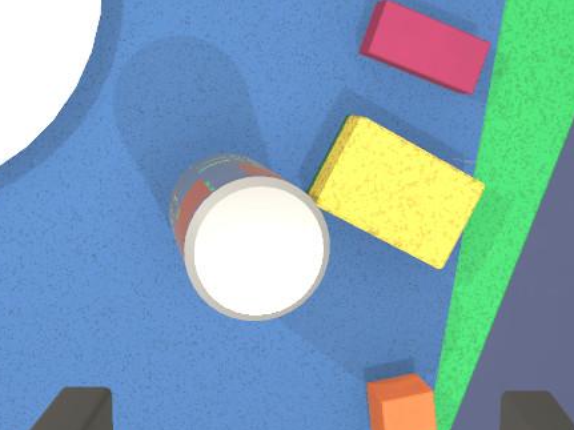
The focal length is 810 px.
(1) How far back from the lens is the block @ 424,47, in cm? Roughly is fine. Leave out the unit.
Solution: 46
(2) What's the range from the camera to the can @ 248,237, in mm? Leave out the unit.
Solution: 359
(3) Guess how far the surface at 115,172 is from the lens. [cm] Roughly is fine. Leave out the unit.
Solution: 46
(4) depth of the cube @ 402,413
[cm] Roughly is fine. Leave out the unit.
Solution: 49
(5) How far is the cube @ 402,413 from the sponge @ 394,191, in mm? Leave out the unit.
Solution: 134
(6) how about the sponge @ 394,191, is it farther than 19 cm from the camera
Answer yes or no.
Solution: Yes
